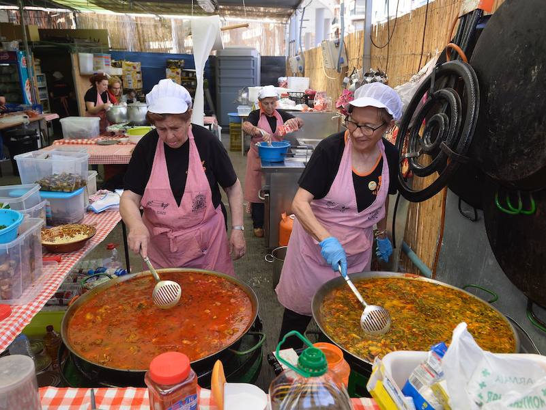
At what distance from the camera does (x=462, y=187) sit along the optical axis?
2.57 m

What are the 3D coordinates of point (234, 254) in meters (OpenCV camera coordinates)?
(-0.29, 0.37, 2.79)

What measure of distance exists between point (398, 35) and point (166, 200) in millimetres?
3652

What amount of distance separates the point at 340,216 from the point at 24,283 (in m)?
1.92

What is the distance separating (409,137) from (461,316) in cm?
140

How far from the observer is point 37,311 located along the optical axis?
1912 mm

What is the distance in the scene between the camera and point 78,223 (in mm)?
2936

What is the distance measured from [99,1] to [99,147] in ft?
37.5

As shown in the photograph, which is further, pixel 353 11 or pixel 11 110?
pixel 11 110

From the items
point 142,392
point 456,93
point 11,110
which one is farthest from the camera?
point 11,110

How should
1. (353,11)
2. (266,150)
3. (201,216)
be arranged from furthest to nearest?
(353,11) > (266,150) > (201,216)

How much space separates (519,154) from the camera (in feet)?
5.96

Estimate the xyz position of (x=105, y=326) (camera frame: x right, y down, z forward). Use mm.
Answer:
(-821, 593, 1835)

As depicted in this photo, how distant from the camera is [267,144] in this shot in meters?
5.30

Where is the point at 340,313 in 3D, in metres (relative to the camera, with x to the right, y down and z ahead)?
(0.36, 0.57, 2.02)

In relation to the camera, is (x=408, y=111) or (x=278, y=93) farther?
(x=278, y=93)

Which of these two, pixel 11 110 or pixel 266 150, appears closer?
pixel 266 150

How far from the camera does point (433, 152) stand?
2396 mm

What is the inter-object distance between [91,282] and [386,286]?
7.55 ft

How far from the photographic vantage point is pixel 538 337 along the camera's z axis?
82.3 inches

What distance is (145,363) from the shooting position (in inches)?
62.7

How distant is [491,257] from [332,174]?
1.11 metres

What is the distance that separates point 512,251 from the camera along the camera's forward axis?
2051 millimetres
